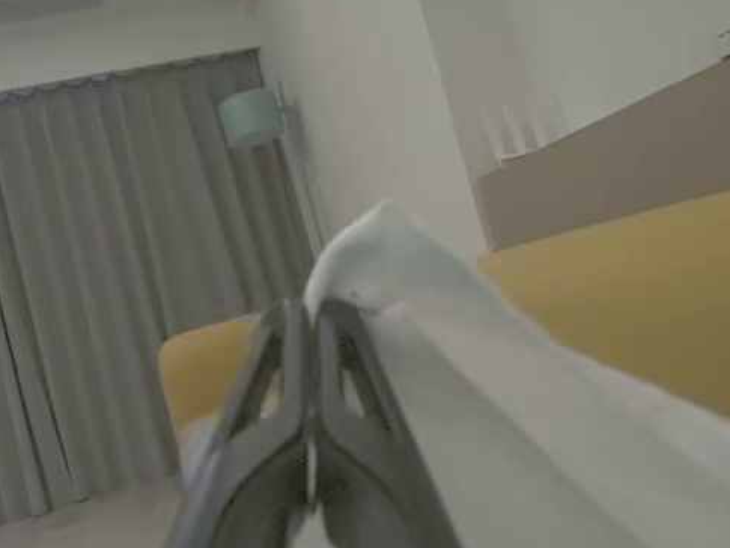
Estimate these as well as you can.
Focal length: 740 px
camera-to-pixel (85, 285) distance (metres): 3.57
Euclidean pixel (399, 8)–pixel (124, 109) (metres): 2.04
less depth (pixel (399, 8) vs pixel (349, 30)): pixel (399, 8)
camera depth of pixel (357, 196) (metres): 3.00
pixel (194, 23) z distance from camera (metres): 3.83
